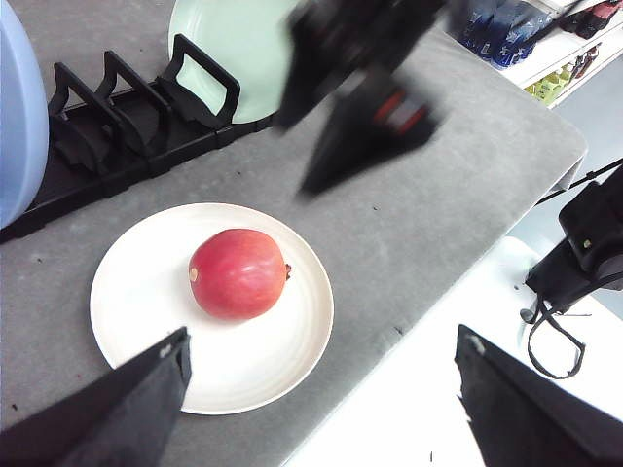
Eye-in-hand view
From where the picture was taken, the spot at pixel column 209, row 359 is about 36.7 centimetres away.
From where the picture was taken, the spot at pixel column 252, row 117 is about 51.3 centimetres away.
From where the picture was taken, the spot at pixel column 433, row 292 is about 48.8 centimetres away.
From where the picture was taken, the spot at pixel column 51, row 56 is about 53.6 centimetres away.
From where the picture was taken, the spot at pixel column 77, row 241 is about 40.2 centimetres away.
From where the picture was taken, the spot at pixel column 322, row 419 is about 36.9 centimetres away.
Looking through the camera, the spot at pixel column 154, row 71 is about 57.7 centimetres away.
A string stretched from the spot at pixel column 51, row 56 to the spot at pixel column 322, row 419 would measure 52.1 centimetres.
